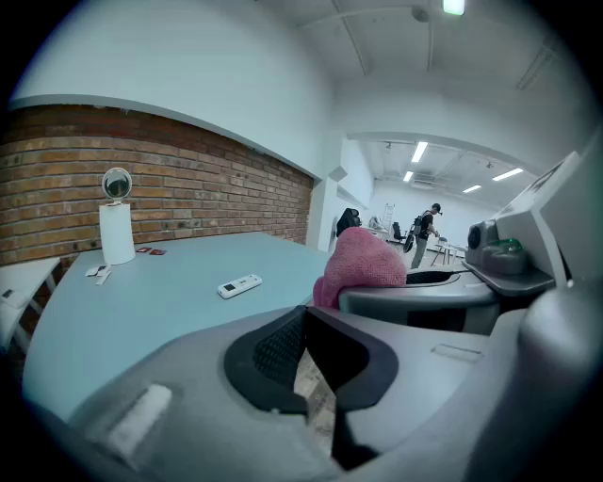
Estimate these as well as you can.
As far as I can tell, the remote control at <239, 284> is 36.9 centimeters from the camera.
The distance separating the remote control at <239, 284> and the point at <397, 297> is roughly 39.6 centimeters.
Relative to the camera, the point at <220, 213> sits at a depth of 89.1 centimeters.
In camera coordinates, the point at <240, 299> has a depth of 33.1 centimeters.
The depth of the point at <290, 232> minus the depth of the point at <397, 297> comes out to 159.4 centimeters.
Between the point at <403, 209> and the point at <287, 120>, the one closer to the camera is the point at <287, 120>.
